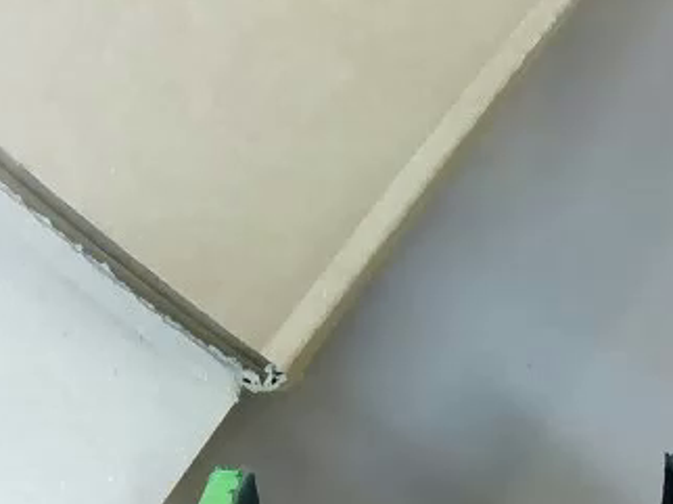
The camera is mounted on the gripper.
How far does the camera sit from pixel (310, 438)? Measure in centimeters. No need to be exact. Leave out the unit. 25
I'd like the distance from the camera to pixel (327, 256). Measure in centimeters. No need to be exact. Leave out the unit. 15
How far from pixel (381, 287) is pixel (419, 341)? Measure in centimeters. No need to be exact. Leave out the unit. 2
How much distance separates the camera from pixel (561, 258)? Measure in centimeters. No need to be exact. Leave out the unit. 26
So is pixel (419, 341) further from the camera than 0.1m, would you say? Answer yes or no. Yes
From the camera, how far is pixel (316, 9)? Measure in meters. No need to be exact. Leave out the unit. 0.14
